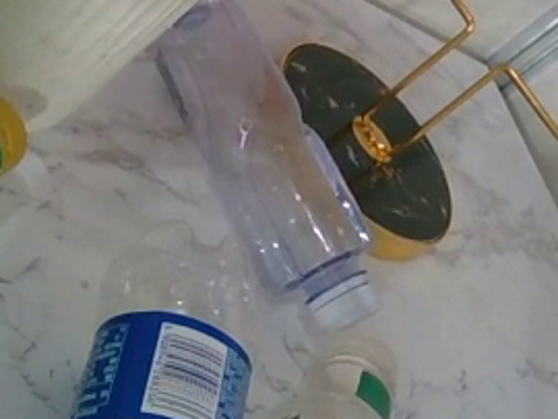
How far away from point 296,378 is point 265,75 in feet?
0.481

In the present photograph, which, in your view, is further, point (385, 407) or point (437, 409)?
point (437, 409)

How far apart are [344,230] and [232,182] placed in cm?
6.0

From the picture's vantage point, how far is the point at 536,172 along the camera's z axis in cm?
75.1

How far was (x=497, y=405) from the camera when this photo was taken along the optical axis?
48.7 cm

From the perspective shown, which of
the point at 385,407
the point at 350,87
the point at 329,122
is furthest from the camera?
the point at 350,87

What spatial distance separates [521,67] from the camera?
32.59 inches

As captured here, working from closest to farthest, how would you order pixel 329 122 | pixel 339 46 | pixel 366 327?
pixel 366 327 → pixel 329 122 → pixel 339 46

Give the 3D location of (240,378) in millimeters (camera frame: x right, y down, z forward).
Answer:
(-13, 57, 278)

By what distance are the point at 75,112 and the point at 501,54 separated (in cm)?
57.7

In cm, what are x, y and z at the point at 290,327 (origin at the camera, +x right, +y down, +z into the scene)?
(0.6, 5.6, 39.3)

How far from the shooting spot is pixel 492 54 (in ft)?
2.736

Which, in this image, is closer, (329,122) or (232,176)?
(232,176)

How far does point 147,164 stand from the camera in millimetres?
388

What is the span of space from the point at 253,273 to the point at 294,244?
0.105 ft

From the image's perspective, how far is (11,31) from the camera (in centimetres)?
26.6

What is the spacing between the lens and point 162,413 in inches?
9.79

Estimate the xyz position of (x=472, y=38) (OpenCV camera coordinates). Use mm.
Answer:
(195, -173, 803)

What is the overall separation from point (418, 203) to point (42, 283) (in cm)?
26.8

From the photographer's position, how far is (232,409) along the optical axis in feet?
0.879

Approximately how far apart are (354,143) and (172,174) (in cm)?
14.1

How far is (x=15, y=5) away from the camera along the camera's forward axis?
0.837 ft

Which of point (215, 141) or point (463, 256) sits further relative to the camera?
point (463, 256)
